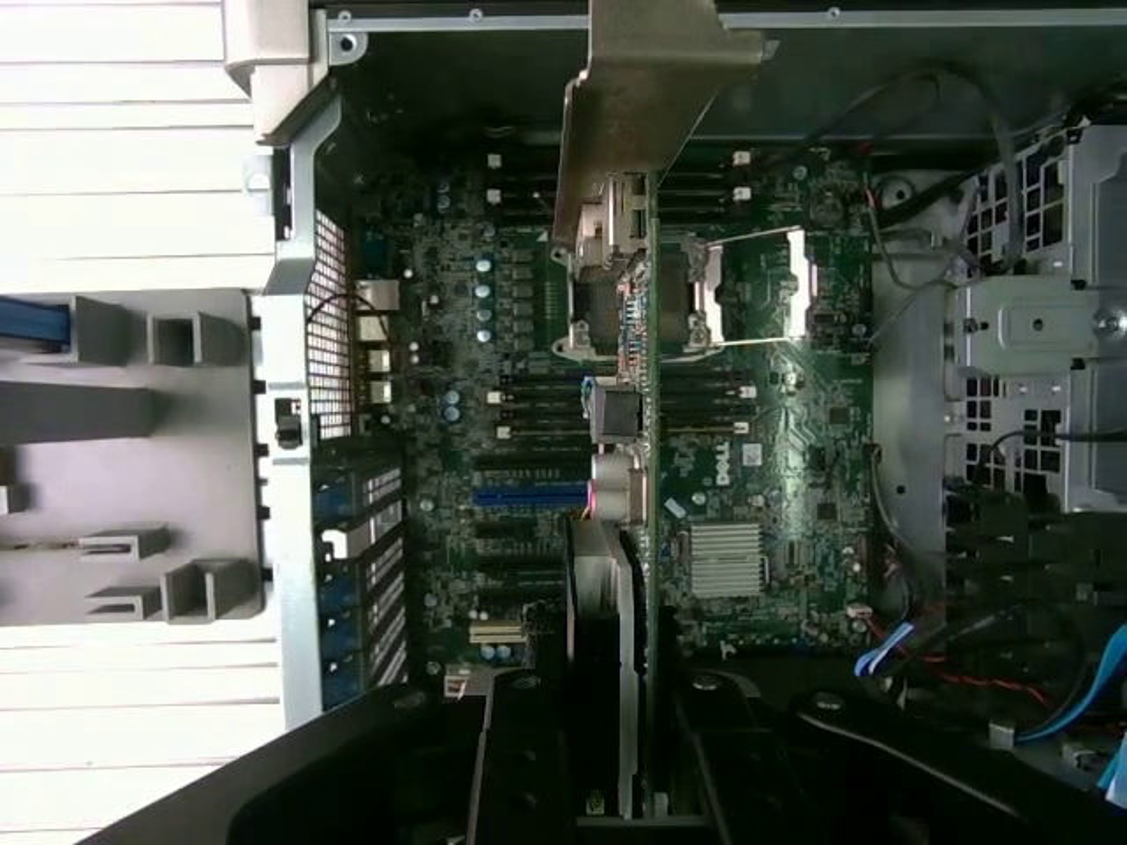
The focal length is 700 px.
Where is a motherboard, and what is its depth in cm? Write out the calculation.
Location: (752, 307)
Endpoints: (385, 439), (869, 396)
Span in pixels = sqrt((869 - 385)^2 + (439 - 396)^2) = 486 px
Actual span: about 29.5 cm
Depth = focal length * actual span / span in pixels = 700 * 29.5 / 486 = 42.5 cm
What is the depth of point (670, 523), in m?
0.42
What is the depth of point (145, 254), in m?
0.43
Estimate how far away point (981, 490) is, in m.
0.36
